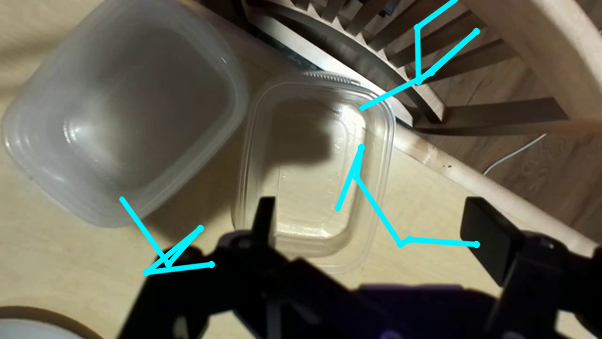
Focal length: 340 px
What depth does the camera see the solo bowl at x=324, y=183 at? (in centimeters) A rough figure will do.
41
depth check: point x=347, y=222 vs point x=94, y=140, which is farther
point x=347, y=222
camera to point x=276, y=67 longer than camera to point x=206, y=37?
Yes.
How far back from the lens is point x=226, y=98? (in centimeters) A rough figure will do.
37
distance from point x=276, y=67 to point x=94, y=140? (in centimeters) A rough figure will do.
21
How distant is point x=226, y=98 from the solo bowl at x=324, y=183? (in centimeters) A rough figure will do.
15
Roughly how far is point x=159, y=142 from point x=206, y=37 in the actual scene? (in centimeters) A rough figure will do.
13
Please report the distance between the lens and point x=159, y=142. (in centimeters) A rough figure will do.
38
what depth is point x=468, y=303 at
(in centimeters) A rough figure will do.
9
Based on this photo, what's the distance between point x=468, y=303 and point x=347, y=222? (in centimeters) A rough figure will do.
34
